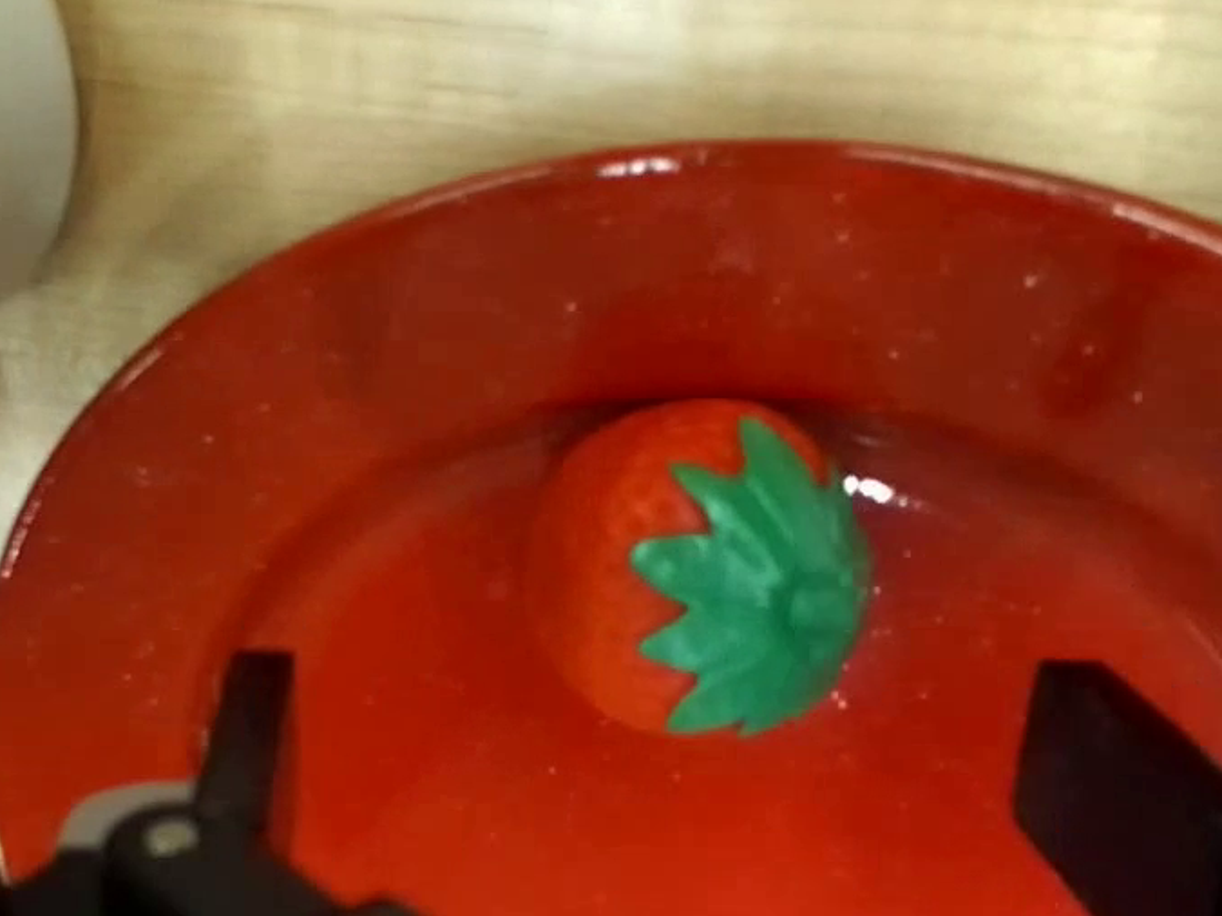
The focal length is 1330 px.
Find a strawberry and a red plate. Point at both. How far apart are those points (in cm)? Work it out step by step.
Strawberry: at (696, 563), depth ≈ 15.5 cm
Red plate: at (1202, 487), depth ≈ 15.9 cm
Gap in the image plane ≈ 6.2 cm
Depth gap = 15.9 − 15.5 = 0.4 cm
Total distance = √(gap in the image plane² + depth gap²) = √(6.2² + 0.4²) = 6.2 cm
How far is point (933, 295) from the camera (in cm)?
15.2
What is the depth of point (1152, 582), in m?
0.176
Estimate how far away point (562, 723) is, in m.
0.218
